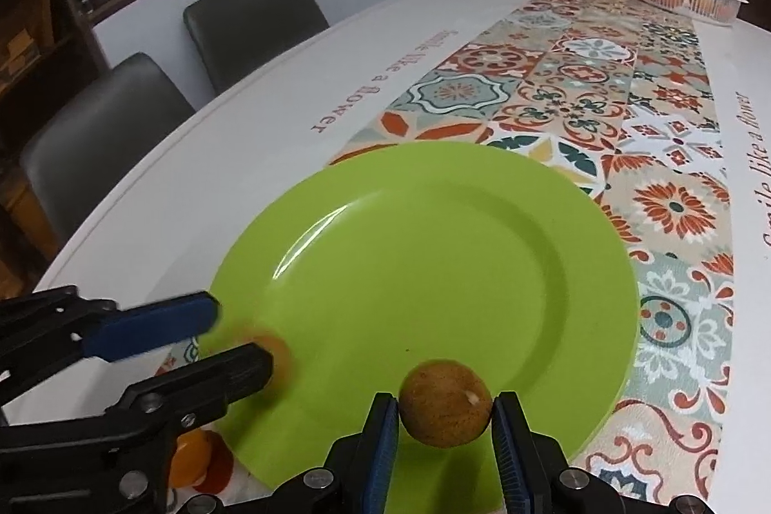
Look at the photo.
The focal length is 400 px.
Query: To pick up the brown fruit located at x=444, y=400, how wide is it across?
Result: 2.8 cm
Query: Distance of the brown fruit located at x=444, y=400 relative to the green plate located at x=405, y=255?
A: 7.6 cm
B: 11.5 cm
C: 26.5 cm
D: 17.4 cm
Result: B
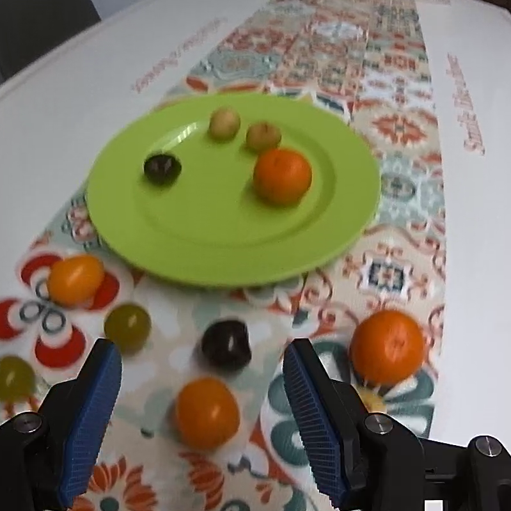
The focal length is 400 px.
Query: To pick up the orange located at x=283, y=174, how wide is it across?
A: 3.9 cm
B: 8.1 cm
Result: A
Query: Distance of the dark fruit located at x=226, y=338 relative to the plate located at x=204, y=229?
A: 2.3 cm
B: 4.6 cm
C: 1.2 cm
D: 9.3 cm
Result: D
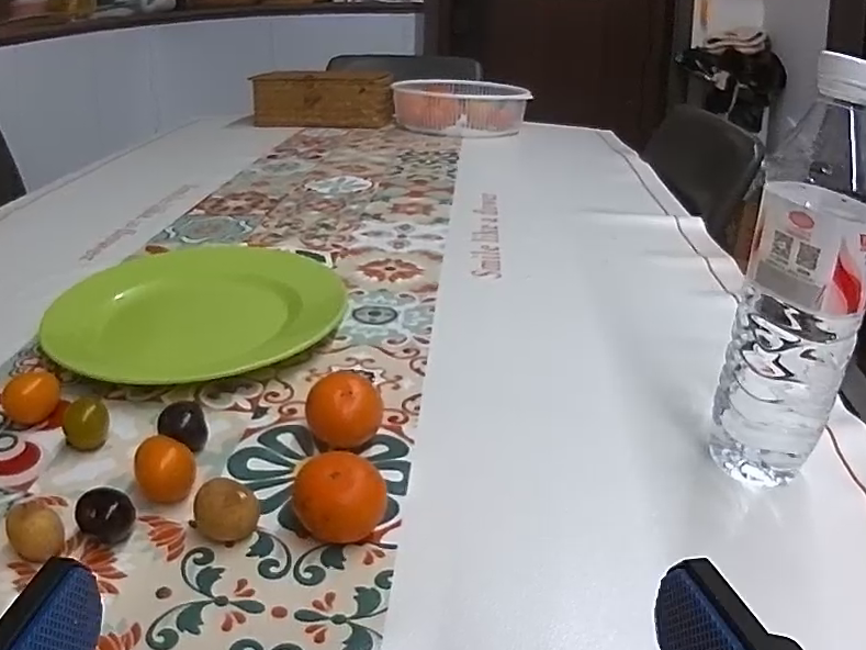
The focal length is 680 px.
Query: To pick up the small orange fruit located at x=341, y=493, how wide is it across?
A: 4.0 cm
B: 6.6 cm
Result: A
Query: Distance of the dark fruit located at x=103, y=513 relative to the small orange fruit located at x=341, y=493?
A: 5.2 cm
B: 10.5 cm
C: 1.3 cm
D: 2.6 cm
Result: B
